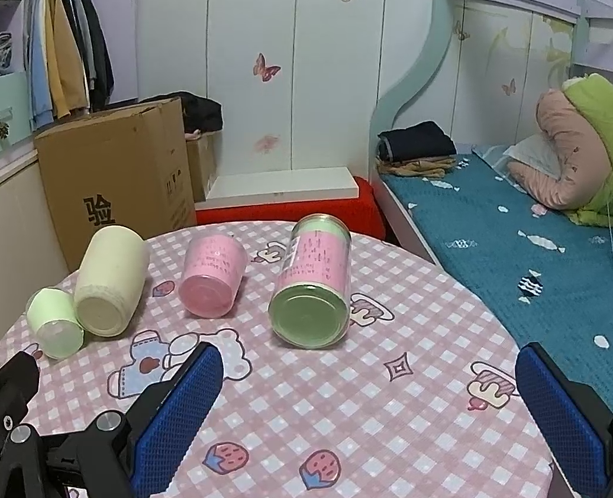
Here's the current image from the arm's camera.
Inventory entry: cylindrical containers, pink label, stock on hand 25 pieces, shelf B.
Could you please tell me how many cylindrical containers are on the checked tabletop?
Four containers

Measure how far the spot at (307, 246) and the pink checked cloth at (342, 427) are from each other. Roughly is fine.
Somewhere around 165 mm.

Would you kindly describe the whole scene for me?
A pink and white checked surface with cartoon prints holds some pink, cream and green cylindrical containers, with dark and blue gripper fingers at the lower edges. Behind it are a large cardboard box, hanging clothes and white panels decorated with butterflies. On the right is a bed with a blue-green patterned cover and some bedding piled on it.

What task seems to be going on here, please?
A gripper seems to be getting ready to pick up or arrange the containers on the table.

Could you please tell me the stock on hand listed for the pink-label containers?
25 pieces

